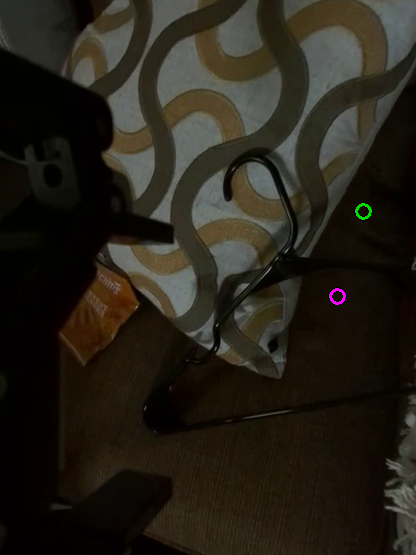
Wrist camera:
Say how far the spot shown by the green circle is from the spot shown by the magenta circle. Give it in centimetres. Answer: 11.6 cm
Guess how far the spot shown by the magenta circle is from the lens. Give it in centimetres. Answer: 48.4 cm
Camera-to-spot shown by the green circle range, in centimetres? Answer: 51.8 cm
